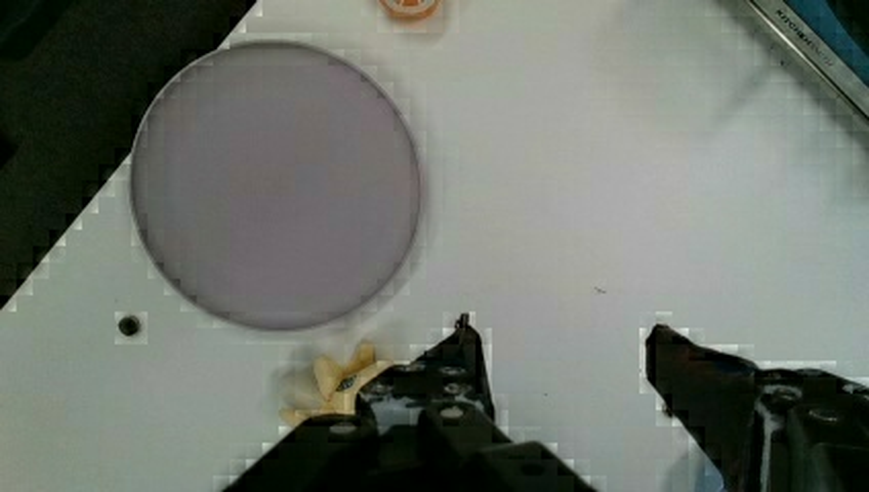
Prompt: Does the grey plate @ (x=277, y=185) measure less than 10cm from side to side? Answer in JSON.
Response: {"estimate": false}

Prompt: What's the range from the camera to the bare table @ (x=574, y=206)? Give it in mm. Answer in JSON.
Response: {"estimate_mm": 519}

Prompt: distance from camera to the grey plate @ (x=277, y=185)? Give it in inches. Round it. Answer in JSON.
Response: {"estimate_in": 20}

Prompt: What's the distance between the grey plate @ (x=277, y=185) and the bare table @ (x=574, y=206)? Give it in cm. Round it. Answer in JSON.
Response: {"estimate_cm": 24}

